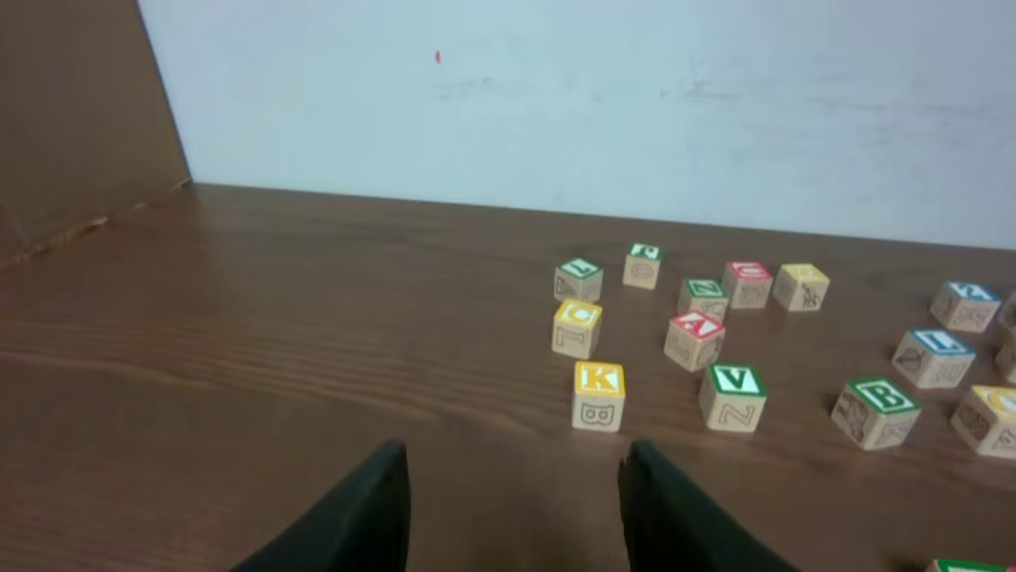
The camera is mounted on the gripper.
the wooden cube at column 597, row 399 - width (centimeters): 3.0
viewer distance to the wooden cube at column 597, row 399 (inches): 12.2
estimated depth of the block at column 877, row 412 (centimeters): 29.9
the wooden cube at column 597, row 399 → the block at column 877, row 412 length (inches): 6.4
